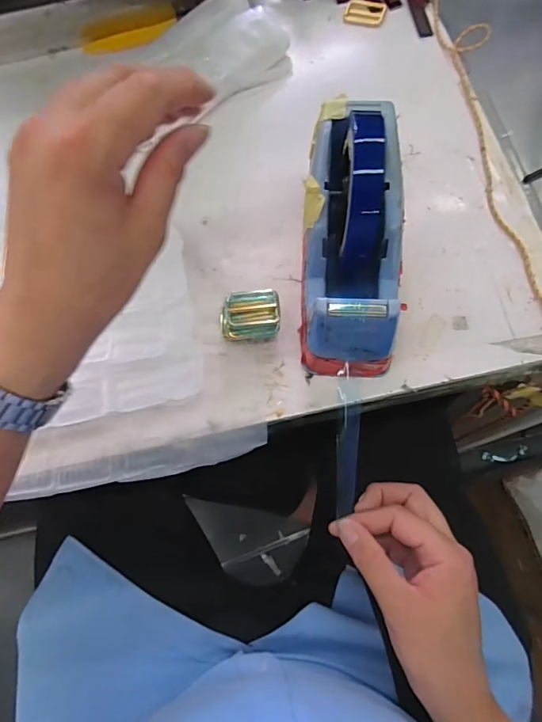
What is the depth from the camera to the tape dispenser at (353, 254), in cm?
36.3
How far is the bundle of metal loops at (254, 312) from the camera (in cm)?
38.7
